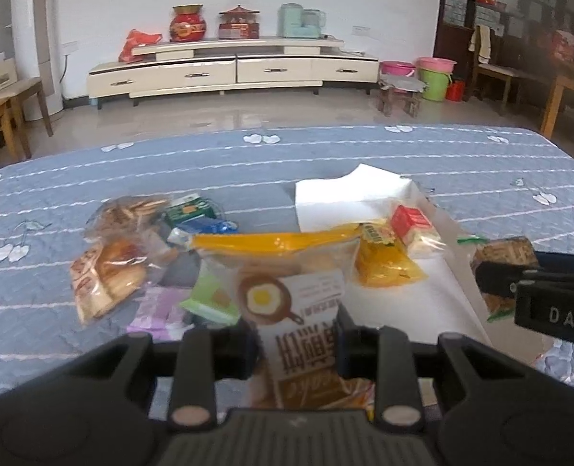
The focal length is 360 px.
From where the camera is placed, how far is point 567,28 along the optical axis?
2463 millimetres

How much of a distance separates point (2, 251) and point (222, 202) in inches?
12.19

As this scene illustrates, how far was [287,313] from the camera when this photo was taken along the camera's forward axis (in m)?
0.114

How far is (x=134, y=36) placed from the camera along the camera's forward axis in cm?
221.1

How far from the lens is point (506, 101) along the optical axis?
269.2 cm

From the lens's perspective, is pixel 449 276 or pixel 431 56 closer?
pixel 449 276

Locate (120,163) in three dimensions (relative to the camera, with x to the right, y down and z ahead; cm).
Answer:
(-27.6, -11.4, 54.5)

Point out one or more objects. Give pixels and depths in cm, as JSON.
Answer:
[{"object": "bread bag", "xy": [295, 298], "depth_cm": 11.5}]

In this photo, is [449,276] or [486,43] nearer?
[449,276]

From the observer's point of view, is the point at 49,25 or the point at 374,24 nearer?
the point at 49,25

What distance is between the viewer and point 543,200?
19.94 inches

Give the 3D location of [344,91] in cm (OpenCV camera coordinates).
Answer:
(46.2, -114.9, 274.7)

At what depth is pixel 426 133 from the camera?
0.706 metres

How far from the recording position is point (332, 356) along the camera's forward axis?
0.117 meters

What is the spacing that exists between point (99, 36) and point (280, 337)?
9.602 ft

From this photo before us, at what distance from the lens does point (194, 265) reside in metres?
0.362

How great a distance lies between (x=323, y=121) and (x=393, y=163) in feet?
5.589

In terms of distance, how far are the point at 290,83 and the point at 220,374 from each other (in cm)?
270.0
